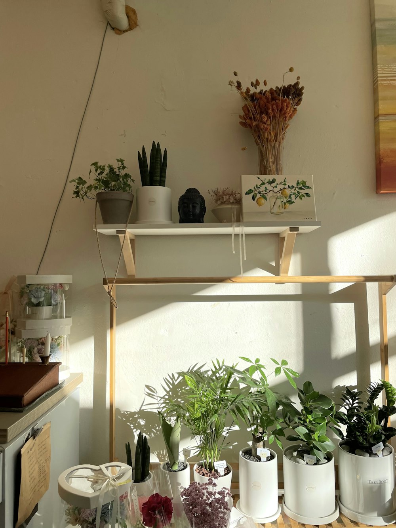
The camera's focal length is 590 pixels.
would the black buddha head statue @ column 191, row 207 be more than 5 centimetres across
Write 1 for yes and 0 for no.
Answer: 1
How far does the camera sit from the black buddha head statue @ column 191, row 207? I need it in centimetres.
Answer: 198.6 centimetres
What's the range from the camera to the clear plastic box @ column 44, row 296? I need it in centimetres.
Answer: 198.1 centimetres
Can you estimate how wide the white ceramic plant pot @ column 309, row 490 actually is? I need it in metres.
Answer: 0.178 metres
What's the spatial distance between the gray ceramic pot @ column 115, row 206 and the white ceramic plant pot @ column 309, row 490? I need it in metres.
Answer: 1.126 metres
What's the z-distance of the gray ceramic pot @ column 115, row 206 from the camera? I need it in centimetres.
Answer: 199.3 centimetres
